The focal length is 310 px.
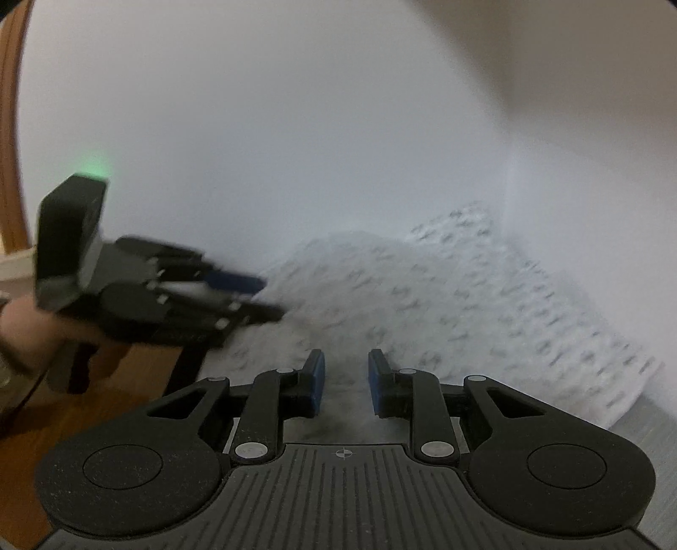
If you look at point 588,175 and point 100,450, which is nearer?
point 100,450

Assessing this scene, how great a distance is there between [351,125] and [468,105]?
0.122 meters

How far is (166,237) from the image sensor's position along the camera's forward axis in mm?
279

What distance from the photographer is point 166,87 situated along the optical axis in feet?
0.718

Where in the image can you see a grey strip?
(651, 423)

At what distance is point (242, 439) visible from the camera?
0.202 feet

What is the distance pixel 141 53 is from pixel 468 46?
1.076ft

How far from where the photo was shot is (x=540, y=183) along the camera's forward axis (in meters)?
0.243

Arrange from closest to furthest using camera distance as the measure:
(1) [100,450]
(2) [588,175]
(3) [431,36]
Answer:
(1) [100,450] → (2) [588,175] → (3) [431,36]

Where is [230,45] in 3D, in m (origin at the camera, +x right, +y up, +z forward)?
(-0.107, 0.221, 0.213)

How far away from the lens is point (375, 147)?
273mm

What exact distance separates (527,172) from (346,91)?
0.189 m

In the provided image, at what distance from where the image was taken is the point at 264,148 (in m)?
0.261

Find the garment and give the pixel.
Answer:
[444,304]

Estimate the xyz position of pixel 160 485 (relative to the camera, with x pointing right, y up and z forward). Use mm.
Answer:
(-35, -37, 43)

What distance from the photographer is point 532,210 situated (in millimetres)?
263

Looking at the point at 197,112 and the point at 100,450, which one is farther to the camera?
the point at 197,112

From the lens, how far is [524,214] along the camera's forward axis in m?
0.275

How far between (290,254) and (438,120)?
7.73 inches
